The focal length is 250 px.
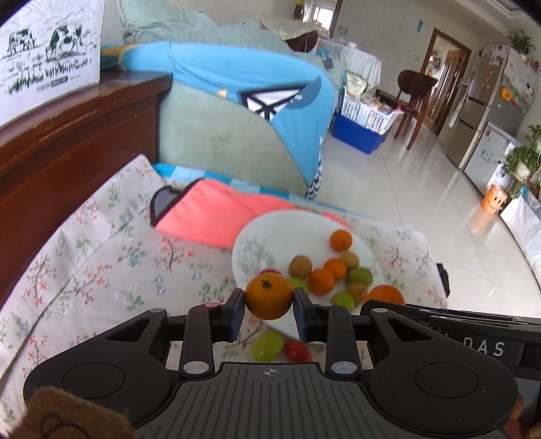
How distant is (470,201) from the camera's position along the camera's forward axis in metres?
1.70

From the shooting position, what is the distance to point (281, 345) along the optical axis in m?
0.22

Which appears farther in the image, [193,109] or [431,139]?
[431,139]

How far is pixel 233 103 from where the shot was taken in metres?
0.38

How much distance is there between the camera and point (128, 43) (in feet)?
1.42

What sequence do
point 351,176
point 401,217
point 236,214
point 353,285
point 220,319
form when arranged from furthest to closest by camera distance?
1. point 351,176
2. point 401,217
3. point 236,214
4. point 353,285
5. point 220,319

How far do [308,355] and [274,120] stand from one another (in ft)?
1.14

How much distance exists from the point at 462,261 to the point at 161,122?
139.8 cm

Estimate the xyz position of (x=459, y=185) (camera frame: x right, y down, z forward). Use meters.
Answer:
(1.813, -0.466, 1.905)

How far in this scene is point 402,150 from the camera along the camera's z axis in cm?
205.8

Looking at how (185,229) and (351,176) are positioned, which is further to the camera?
(351,176)

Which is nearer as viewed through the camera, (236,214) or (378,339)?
(378,339)

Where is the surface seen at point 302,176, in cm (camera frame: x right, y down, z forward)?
(5.7, -10.5, 45.2)

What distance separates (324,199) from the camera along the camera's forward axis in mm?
1103

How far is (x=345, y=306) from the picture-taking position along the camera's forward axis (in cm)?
26.1

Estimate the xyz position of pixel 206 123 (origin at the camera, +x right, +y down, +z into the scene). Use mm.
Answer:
(-118, -201, 418)

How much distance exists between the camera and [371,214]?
3.599 ft

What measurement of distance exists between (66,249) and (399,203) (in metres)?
1.40

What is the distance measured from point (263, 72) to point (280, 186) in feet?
0.70

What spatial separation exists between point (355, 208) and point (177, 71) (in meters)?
0.93

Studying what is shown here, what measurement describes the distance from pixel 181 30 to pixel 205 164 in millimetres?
542

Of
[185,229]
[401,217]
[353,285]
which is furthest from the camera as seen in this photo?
[401,217]

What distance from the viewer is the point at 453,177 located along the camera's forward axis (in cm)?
202.9
